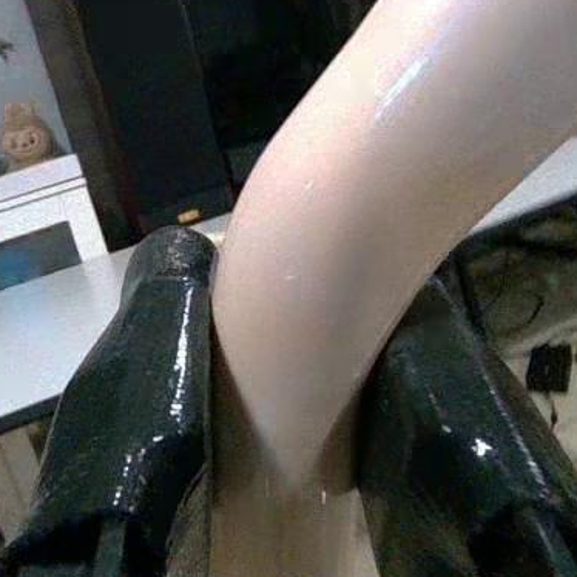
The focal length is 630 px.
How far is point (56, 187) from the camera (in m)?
1.159
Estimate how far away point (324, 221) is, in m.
0.061
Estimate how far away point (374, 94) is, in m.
0.060
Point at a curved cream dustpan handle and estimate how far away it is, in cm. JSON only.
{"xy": [347, 215], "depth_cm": 6.0}
